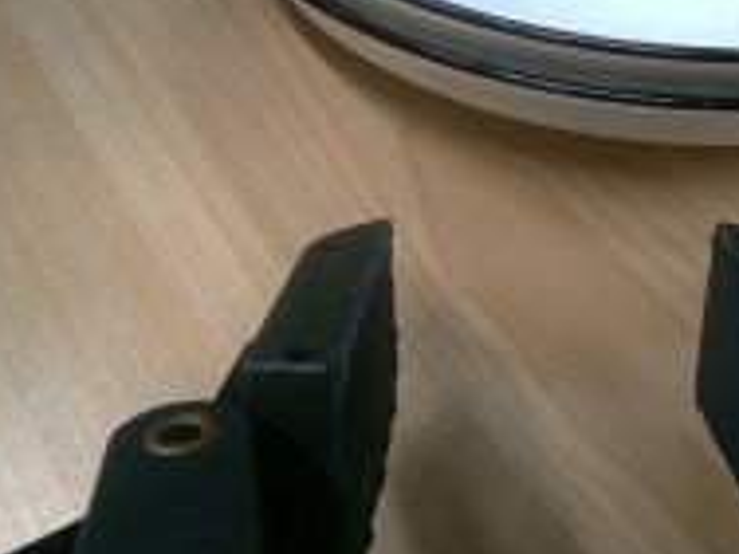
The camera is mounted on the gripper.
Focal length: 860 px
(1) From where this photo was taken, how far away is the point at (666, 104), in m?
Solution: 0.101 m
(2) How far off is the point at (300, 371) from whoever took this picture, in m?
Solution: 0.071 m
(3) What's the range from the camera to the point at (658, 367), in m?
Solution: 0.116 m
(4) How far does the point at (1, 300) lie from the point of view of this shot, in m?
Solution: 0.140 m
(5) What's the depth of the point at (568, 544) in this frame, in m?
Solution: 0.106 m
